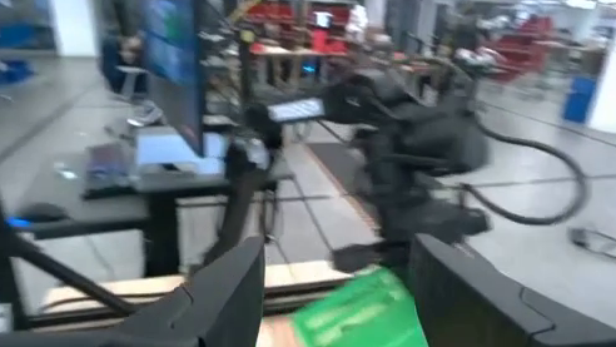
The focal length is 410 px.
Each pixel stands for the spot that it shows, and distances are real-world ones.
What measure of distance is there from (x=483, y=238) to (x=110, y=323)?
2.769 meters

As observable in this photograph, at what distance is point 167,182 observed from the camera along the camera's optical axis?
3.726ft

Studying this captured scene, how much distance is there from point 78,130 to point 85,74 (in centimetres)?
166.4

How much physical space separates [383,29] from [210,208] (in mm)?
3868

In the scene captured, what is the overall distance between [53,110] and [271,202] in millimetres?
5094

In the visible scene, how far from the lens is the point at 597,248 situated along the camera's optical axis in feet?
9.558

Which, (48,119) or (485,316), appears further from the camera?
(48,119)

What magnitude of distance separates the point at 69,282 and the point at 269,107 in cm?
49.9

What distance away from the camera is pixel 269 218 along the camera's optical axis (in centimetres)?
173.4

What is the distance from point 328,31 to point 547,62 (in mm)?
3088

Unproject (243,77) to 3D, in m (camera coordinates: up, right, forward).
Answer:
(0.366, -0.247, 1.554)

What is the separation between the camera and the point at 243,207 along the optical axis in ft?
2.267

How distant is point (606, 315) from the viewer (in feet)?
7.250

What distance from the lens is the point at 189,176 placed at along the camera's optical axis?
117.8cm

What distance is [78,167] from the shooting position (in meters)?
1.391

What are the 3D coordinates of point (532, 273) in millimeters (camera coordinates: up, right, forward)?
(-632, 1413, 2560)

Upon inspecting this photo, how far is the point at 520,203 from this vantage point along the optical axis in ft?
11.814

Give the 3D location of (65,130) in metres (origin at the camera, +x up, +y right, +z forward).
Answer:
(0.521, -2.975, 4.914)

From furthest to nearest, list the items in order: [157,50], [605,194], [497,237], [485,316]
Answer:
[605,194] > [497,237] > [157,50] > [485,316]

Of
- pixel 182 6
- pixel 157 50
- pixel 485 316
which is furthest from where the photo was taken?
pixel 157 50

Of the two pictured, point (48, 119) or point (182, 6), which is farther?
point (48, 119)

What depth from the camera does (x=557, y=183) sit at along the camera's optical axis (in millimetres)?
4097

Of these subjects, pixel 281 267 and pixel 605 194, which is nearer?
pixel 281 267
